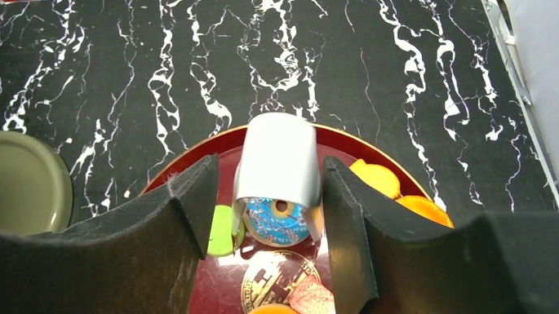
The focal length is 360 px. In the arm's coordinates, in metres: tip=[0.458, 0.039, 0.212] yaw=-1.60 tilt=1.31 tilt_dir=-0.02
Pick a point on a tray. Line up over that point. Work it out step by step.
Tray: at (248, 279)
Going straight down, the gripper lands at: (286, 230)
Offset right in the picture ~ -0.033 m
Offset up in the picture ~ -0.041 m
Picture right, in the arm's axes = (cos(yaw), sin(yaw)) = (cos(-1.60), sin(-1.60)) = (-0.029, -1.000)
Picture up, in the arm's axes = (-sin(yaw), cos(yaw)) = (1.000, -0.029)
Move = offset right * picture right + offset up * picture up = -0.033 * (-0.029, -1.000) + (-0.041) * (1.000, -0.029) = (-0.040, 0.034) m
New position = tip + move = (0.458, 0.039) + (-0.040, 0.034) = (0.418, 0.073) m
Distance to move = sqrt((-0.040)**2 + 0.034**2) = 0.052 m
Lined up before the move (within 0.02 m)? 0.052 >= 0.02, so no
